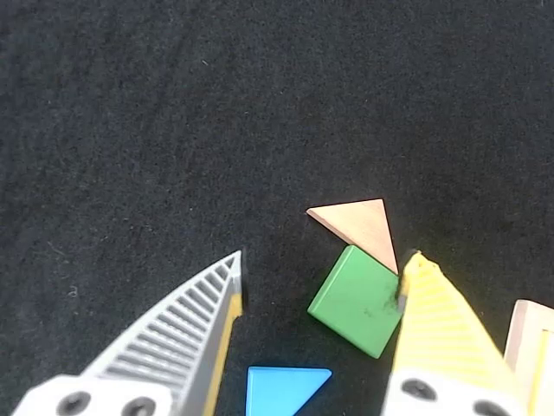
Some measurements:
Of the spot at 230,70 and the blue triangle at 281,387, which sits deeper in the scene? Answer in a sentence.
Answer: I think the spot at 230,70.
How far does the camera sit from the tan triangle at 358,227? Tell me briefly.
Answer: 0.178 m from the camera.
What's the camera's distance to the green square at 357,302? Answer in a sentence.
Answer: It's about 0.167 m away.
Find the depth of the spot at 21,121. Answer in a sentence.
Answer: I'd say 0.167 m.
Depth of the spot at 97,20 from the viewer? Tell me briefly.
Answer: Somewhere near 0.179 m.
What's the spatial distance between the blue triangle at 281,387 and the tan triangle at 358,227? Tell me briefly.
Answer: approx 0.075 m
